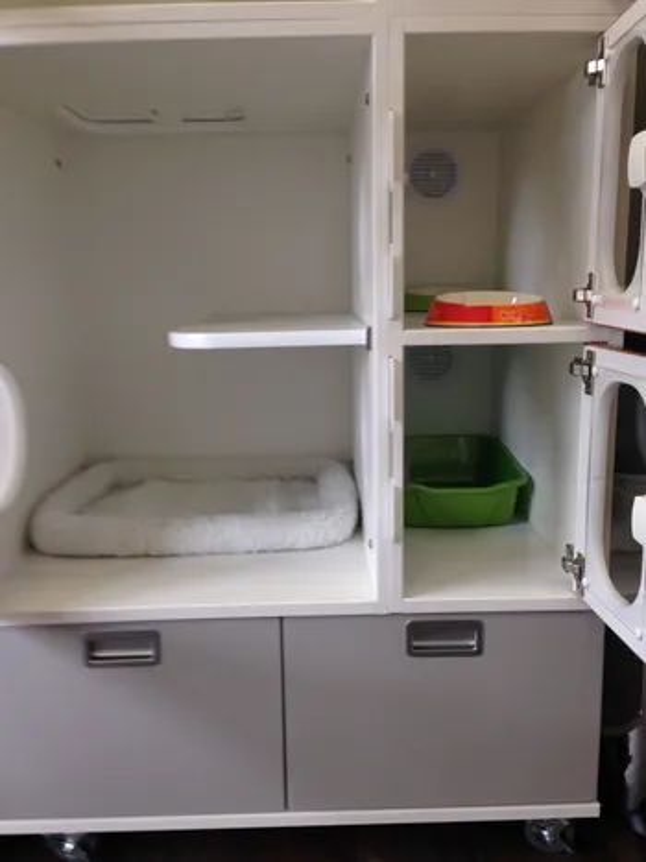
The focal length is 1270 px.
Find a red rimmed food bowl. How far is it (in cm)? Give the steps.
Pixel: (488, 309)
Edges: (429, 311), (549, 309)
Size in pixels = √((549 - 429)² + (311 - 309)²) = 120 px
Real size ≈ 16.2 cm
Depth = focal length × real size / size in pixels = 1270 × 16.2 / 120 = 171.4 cm
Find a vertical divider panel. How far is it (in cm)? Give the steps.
Pixel: (364, 303)
Edges: (371, 52), (375, 580)
Size in pixels = √((375 - 371)² + (580 - 52)²) = 528 px
Real size ≈ 78.8 cm
Depth = focal length × real size / size in pixels = 1270 × 78.8 / 528 = 189.5 cm
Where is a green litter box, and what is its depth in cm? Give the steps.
Pixel: (464, 482)
Edges: (406, 475), (532, 490)
Size in pixels = √((532 - 406)² + (490 - 475)²) = 127 px
Real size ≈ 21.0 cm
Depth = focal length × real size / size in pixels = 1270 × 21.0 / 127 = 210.0 cm
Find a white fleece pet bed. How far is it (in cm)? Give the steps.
Pixel: (198, 508)
Edges: (32, 523), (353, 501)
Size in pixels = √((353 - 32)² + (523 - 501)²) = 322 px
Real size ≈ 51.6 cm
Depth = focal length × real size / size in pixels = 1270 × 51.6 / 322 = 203.5 cm
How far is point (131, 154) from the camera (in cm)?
218.7
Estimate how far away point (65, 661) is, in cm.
176.2
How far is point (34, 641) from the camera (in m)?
1.758
